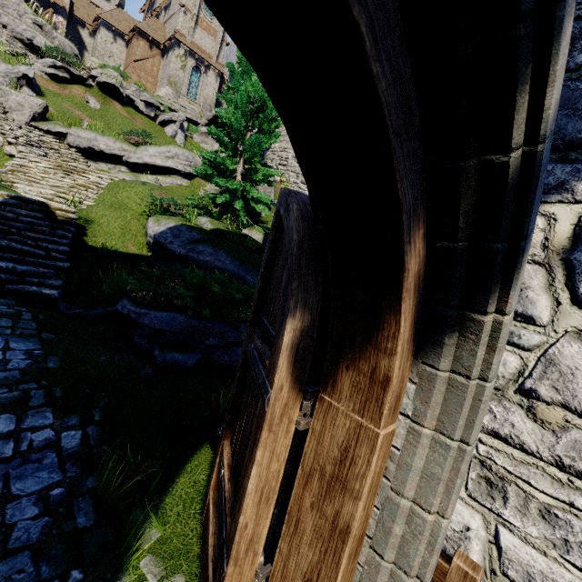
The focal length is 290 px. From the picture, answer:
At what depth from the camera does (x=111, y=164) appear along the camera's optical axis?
56.6 ft

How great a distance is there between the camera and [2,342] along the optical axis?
477 centimetres

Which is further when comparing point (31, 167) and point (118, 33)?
point (118, 33)

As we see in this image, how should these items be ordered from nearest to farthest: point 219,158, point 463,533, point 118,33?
point 463,533
point 219,158
point 118,33

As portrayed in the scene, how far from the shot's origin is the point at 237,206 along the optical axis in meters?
12.2

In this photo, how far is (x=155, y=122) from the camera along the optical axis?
26.9 metres

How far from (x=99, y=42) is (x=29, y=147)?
98.1ft

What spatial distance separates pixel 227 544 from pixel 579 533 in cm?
213

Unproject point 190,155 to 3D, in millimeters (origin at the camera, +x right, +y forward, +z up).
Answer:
(-6048, 17516, 8183)

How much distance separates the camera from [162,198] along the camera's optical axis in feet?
40.5

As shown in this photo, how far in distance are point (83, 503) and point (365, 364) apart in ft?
11.1

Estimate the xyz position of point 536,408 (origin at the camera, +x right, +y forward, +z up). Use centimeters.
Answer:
(160, 190, -77)

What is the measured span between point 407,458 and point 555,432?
1.11 meters

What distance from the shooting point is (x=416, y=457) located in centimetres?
147

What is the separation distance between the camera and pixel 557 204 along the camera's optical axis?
192 cm

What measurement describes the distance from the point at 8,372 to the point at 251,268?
19.0 ft

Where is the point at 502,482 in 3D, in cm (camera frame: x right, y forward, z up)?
(143, 197, -130)

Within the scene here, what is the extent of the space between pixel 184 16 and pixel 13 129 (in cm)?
2969

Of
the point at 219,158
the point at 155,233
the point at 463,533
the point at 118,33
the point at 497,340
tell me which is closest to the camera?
the point at 497,340

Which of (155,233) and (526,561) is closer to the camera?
(526,561)

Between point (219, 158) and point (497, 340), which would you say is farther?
point (219, 158)

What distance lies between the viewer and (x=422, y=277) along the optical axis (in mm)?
1312

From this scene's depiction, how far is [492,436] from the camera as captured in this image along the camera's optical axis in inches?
80.2
